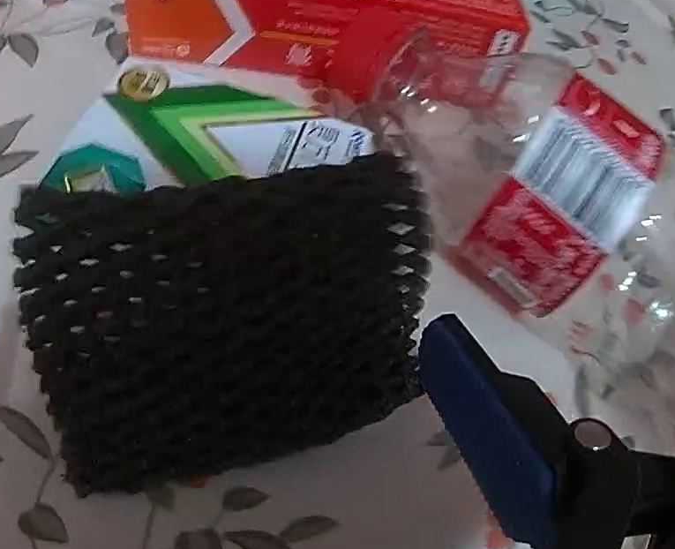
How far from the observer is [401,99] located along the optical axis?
5.42 inches

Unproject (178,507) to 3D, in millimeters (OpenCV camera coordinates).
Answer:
(-33, 56, 115)

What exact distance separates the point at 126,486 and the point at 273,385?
0.133 feet

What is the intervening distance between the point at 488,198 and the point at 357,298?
40 millimetres

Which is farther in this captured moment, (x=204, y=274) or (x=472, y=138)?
(x=472, y=138)

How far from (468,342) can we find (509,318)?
0.185 feet

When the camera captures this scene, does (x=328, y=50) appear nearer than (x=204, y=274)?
No

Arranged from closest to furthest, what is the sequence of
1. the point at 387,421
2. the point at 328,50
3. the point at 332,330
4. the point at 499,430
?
the point at 499,430 → the point at 332,330 → the point at 387,421 → the point at 328,50

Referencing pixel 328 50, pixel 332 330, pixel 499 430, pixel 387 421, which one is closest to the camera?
pixel 499 430

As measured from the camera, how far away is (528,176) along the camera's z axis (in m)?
0.12

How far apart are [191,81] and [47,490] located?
119 mm

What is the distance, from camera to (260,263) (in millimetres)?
102

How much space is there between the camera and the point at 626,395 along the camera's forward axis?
0.15 meters

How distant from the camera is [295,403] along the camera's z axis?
0.372ft

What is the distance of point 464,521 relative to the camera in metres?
0.13

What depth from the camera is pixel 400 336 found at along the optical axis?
0.397 feet

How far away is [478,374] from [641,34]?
0.899ft

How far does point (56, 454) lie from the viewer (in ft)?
0.37

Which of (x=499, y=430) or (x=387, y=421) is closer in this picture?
(x=499, y=430)

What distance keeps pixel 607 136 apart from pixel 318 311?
0.08 metres

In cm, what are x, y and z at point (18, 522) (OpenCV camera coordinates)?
(-6.9, 6.2, 10.2)

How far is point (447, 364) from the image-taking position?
0.11 meters

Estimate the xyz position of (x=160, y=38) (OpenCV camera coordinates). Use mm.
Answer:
(-59, -80, 166)
